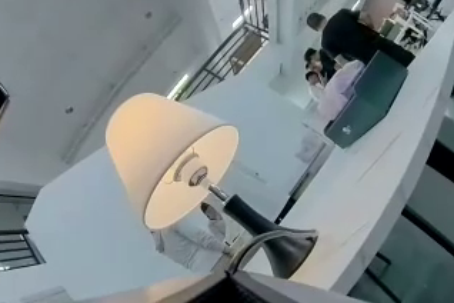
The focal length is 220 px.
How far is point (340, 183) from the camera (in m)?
0.374
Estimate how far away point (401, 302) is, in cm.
79.2
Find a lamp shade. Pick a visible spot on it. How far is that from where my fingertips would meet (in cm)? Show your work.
Where the fingertips would meet: at (222, 268), depth ≈ 10.7 cm
Lamp shade: at (153, 137), depth ≈ 27.5 cm
Forward = object depth - fingertip depth = 27.5 - 10.7 = 16.8 cm
Right of the fingertips ≈ -10.2 cm
Down from the fingertips ≈ -9.2 cm
Straight-line distance = √(forward² + right² + down²) = √(16.8² + (-10.2)² + (-9.2)²) = 21.7 cm
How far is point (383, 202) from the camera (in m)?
0.168
